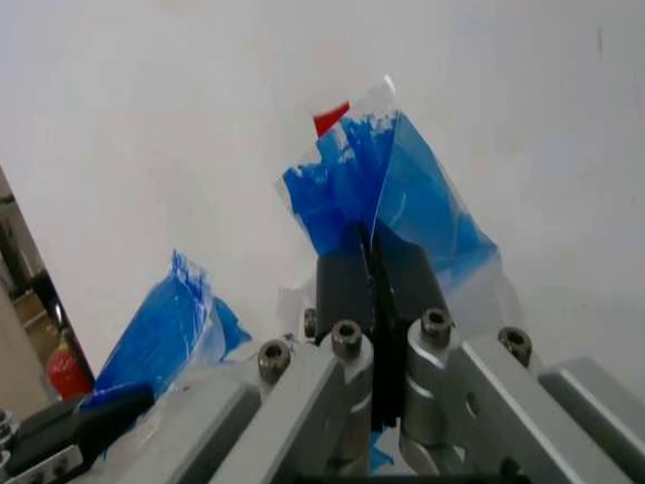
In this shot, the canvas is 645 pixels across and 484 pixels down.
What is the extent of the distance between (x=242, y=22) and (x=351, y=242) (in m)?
0.401

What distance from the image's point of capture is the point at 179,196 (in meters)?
0.586

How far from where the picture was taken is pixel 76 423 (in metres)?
0.181

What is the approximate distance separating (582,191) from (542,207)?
0.037 metres

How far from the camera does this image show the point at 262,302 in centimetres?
58.1

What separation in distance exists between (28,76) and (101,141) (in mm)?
175

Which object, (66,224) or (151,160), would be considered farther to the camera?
(66,224)

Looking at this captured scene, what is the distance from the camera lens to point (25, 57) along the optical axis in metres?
0.630

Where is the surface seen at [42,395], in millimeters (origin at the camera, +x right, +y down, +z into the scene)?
(-1327, 546, 1715)

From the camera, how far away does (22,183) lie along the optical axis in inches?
30.09

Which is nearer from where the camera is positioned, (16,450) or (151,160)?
(16,450)

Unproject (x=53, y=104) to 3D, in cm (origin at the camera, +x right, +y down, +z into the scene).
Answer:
(-48.0, -18.4, 64.0)

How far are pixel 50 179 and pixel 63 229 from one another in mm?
82

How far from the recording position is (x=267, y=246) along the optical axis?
1.783 feet

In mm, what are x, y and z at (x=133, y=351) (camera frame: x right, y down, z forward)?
(-111, 48, 212)

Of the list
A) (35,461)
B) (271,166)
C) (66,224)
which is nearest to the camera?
(35,461)

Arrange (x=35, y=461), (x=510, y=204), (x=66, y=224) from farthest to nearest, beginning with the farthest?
(x=66, y=224) → (x=510, y=204) → (x=35, y=461)

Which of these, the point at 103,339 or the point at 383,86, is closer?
the point at 383,86

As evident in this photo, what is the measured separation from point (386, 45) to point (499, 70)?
11.7 cm

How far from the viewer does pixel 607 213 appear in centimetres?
35.5

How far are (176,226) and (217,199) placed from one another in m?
0.105

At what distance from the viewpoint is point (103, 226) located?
27.30 inches

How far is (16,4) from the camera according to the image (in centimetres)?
59.9
